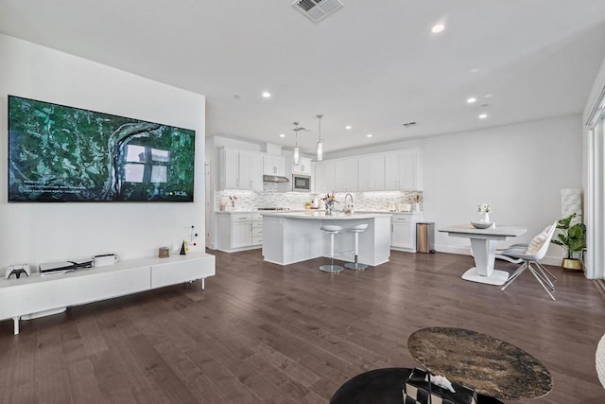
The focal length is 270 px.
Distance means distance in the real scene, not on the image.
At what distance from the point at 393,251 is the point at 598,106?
4.41 metres

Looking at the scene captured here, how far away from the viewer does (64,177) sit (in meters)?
2.94

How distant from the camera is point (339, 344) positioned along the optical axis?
225cm

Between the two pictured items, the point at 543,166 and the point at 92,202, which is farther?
the point at 543,166

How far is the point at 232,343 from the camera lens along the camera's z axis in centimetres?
227

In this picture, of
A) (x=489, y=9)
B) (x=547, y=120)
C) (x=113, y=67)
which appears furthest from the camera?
(x=547, y=120)

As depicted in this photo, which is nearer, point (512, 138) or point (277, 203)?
point (512, 138)

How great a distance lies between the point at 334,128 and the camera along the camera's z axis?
5.98 meters

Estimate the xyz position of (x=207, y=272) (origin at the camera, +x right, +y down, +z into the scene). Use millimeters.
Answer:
(-1280, 942, 3682)

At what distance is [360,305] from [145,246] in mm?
2817

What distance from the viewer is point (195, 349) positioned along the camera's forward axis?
2.18m

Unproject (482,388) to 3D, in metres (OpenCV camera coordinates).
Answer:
(0.69, 0.71, 1.04)

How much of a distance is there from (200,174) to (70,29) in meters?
2.06

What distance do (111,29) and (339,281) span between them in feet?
13.0

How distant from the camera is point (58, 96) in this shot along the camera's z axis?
9.70 ft

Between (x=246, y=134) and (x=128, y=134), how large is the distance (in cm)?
338

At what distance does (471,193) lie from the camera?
6.15m

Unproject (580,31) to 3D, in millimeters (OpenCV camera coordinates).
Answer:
(2610, -1595, 2562)

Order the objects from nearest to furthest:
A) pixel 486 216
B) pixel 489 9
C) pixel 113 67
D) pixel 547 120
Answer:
pixel 489 9 → pixel 113 67 → pixel 486 216 → pixel 547 120

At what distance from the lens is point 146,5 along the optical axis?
2.26 meters

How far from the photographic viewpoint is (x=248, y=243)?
6.56 metres

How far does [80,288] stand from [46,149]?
148 centimetres

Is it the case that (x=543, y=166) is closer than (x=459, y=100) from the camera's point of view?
No
